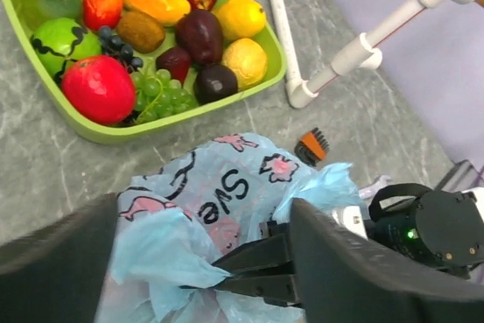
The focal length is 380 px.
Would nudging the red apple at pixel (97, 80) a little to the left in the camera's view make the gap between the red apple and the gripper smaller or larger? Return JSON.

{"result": "larger"}

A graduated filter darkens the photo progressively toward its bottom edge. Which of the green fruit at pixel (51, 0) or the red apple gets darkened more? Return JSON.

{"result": "the red apple"}

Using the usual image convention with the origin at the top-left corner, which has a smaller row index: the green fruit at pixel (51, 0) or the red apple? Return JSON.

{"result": "the green fruit"}

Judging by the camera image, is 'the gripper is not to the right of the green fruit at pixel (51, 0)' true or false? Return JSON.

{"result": "false"}

